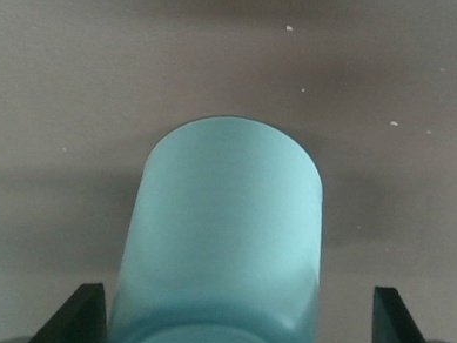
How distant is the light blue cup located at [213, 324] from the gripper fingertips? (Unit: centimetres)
roughly 5.8 centimeters
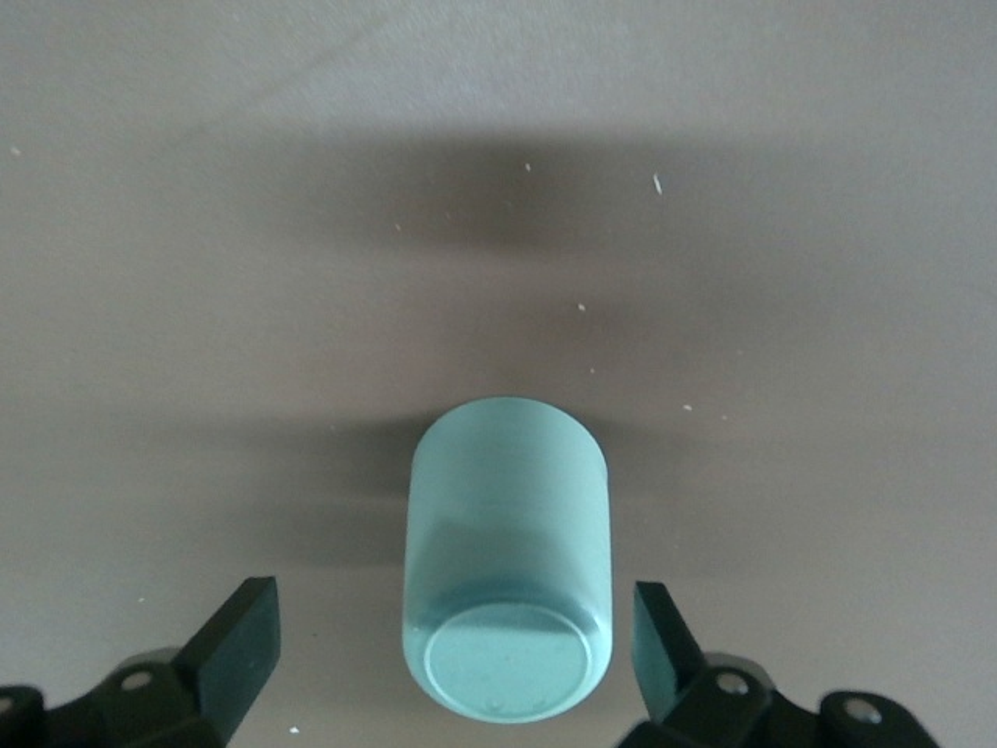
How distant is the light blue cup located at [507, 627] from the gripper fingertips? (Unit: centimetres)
roughly 2.0 centimeters
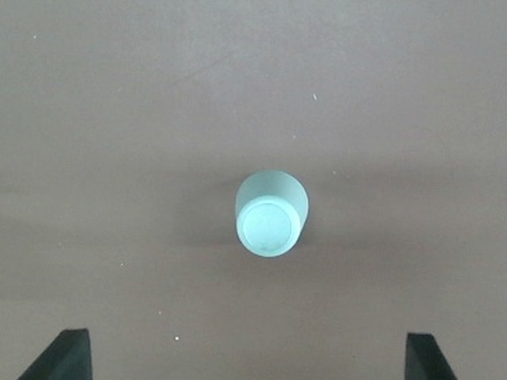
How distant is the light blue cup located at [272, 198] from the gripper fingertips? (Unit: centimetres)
roughly 30.4 centimeters
